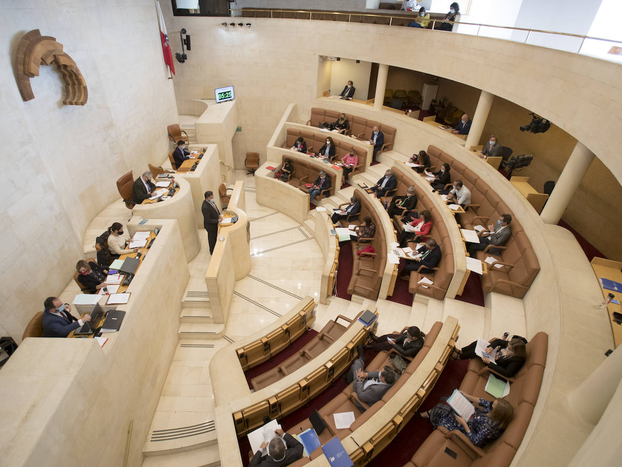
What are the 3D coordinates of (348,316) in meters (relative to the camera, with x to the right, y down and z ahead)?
(0.74, 1.64, 6.51)

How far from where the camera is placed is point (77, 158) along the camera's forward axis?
6.37 metres

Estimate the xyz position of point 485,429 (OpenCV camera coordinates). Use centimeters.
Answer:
(191, 214, 361)

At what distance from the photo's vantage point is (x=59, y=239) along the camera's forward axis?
5.57m

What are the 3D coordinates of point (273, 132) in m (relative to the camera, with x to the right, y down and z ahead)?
(-1.66, -4.41, 14.19)

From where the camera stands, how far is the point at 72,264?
5.91 metres

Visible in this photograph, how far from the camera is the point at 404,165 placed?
9.02 meters

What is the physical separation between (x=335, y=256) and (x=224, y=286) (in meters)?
2.42

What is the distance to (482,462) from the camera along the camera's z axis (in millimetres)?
3429

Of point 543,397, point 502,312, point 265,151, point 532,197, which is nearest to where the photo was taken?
point 543,397

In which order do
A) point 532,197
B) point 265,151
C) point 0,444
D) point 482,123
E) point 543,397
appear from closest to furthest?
point 0,444
point 543,397
point 532,197
point 482,123
point 265,151

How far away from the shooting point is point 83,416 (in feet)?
11.7

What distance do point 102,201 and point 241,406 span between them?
5.76 metres

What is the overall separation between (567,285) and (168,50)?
11.9m

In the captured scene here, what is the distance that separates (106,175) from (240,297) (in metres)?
4.11

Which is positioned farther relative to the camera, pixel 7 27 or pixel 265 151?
pixel 265 151

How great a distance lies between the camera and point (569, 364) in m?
3.73

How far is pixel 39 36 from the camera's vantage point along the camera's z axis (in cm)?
521

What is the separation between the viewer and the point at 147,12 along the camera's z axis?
913 cm

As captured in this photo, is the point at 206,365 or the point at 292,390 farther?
the point at 206,365

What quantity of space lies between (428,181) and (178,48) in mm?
11122

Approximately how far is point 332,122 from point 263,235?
5.52 metres

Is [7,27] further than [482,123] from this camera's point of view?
No
